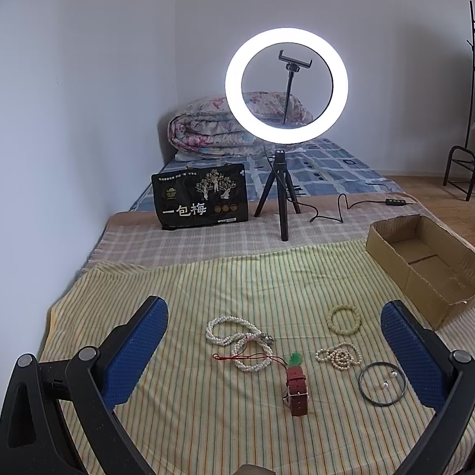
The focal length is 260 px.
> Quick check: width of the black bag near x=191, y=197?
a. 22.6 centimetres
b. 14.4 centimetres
b
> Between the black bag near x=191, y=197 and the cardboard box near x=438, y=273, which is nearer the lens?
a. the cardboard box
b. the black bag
a
